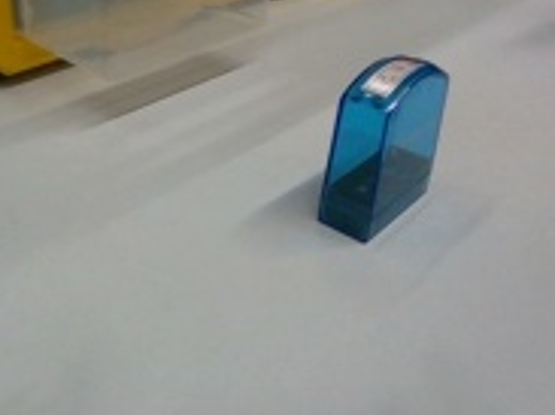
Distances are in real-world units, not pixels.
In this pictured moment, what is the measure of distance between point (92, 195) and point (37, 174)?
0.095ft

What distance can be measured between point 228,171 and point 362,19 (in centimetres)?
22.9

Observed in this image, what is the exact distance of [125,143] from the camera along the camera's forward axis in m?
0.29

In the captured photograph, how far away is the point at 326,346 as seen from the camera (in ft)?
0.68

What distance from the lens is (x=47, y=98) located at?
0.32 metres

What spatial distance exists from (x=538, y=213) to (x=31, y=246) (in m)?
0.20

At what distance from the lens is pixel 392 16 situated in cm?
47.1

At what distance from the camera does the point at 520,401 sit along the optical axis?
0.653 feet

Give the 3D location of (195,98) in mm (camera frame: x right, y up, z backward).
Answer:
(-43, 57, -336)

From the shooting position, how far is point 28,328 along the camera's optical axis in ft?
0.65

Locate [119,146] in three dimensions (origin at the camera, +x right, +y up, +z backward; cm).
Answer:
(-7.1, 2.7, -28.9)

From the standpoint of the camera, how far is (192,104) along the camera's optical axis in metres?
0.33

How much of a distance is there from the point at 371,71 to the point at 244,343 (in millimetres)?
104

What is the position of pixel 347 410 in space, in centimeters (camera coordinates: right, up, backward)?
(1.8, -5.5, -18.9)

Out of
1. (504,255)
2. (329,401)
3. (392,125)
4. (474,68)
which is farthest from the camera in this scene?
(474,68)

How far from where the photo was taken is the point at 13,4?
1.005 feet

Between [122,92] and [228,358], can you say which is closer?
[228,358]

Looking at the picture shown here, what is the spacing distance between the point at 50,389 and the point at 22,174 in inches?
4.53

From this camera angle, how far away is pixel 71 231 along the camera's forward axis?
237 mm

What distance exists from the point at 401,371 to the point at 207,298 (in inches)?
2.46

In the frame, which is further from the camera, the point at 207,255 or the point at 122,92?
the point at 122,92

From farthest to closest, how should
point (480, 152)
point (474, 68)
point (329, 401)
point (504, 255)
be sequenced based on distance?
point (474, 68) → point (480, 152) → point (504, 255) → point (329, 401)
